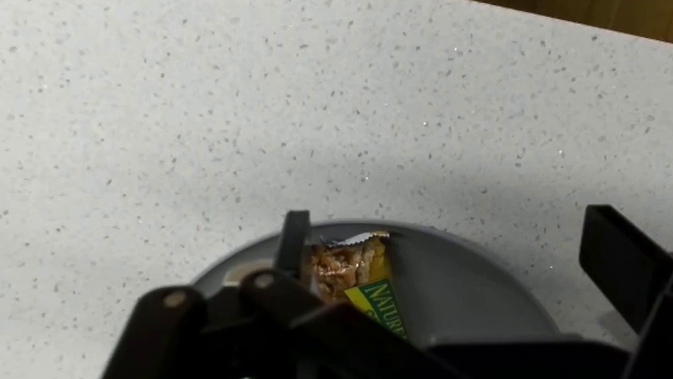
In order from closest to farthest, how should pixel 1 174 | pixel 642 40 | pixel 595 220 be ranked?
pixel 595 220
pixel 642 40
pixel 1 174

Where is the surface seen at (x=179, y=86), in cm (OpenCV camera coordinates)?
(-8.4, -5.6, 27.4)

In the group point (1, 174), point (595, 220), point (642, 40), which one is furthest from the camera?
point (1, 174)

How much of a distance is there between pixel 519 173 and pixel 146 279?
22.1 cm

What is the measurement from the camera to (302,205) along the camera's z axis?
0.938 feet

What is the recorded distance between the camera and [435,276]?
289 mm

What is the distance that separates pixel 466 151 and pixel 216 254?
15.3cm

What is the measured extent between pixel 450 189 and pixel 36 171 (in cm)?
23.1

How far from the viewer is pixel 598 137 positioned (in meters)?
0.269

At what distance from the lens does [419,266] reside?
0.288 m

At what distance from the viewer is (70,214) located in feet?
0.962

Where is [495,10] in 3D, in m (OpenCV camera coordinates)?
(0.082, -0.092, 0.256)

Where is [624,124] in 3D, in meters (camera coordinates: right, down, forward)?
(0.155, -0.035, 0.267)

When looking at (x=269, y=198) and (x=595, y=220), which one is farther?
(x=269, y=198)

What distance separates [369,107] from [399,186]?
0.047m

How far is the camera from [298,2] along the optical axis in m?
0.262

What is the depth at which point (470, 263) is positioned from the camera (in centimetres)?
28.3

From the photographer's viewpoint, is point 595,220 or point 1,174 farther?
point 1,174

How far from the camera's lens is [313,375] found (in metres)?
0.097

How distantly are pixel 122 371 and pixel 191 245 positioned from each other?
0.209 meters

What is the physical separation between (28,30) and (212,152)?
114 mm

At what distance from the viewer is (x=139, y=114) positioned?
10.96 inches

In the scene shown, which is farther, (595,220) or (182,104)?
(182,104)
